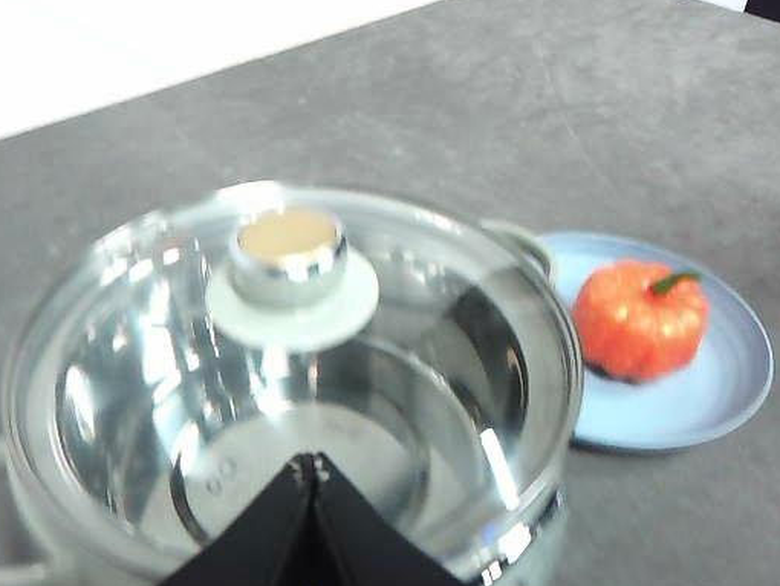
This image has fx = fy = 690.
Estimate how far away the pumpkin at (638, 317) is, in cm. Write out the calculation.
Real size ≈ 7.7 cm
Edge pixels: (621, 378), (655, 264)
Size in pixels = √((655 − 621)² + (378 − 264)²) = 119 px
Depth = focal length × real size / size in pixels = 690 × 7.7 / 119 = 44.6 cm
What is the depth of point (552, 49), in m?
0.814
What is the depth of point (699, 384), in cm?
44.4
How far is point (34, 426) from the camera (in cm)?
28.0
